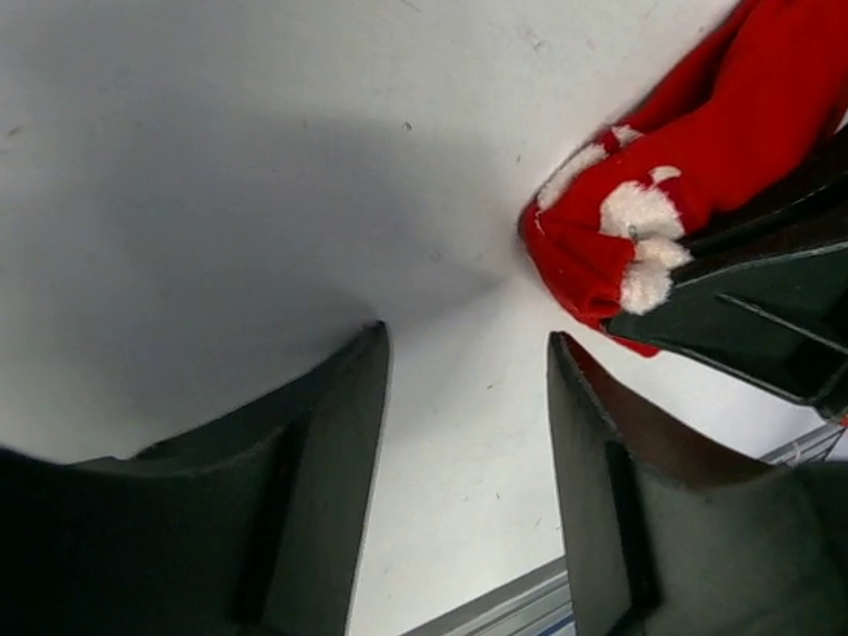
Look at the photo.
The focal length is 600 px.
TCP lateral offset to the red fabric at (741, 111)	Right: 78 mm
fingertip approach distance the red fabric	67 mm
